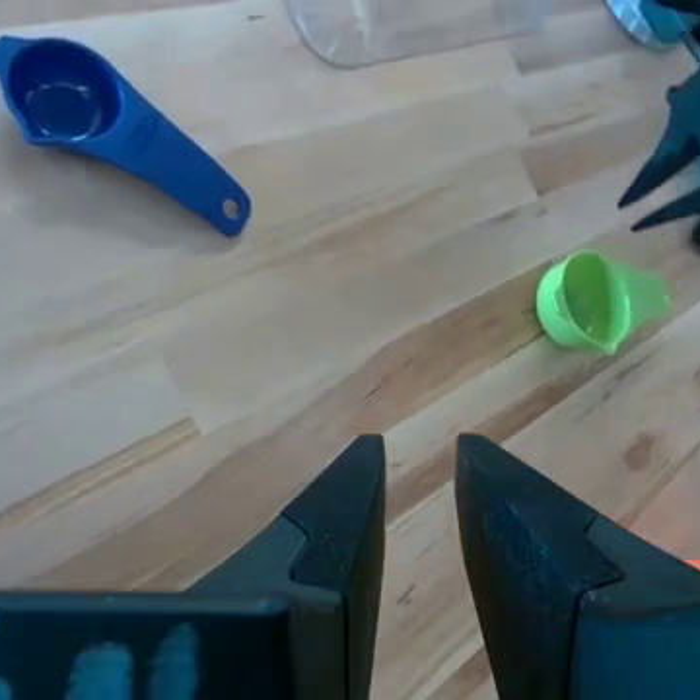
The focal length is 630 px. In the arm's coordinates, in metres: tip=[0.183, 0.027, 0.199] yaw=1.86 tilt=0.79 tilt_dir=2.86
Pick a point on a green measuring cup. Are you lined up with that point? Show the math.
Green measuring cup: pixel (601, 298)
Where the gripper would land if lowered straight down: (170, 513)
Gap right in the image ≈ 0.279 m
Gap up in the image ≈ 0.153 m
Image right, in the arm's axes = (cos(yaw), sin(yaw)) = (cos(1.86), sin(1.86)) = (-0.285, 0.958)
Image up, in the arm's axes = (-sin(yaw), cos(yaw)) = (-0.958, -0.285)
Move = gap right · image right + gap up · image up = 0.279 · (-0.285, 0.958) + 0.153 · (-0.958, -0.285) = (-0.226, 0.224) m
Target = tip + move = (0.183, 0.027) + (-0.226, 0.224) = (-0.043, 0.251) m
Length of the move = √((-0.226)² + 0.224²) = 0.318 m
Lined up (within 0.02 m)? 0.318 ≥ 0.02, so no
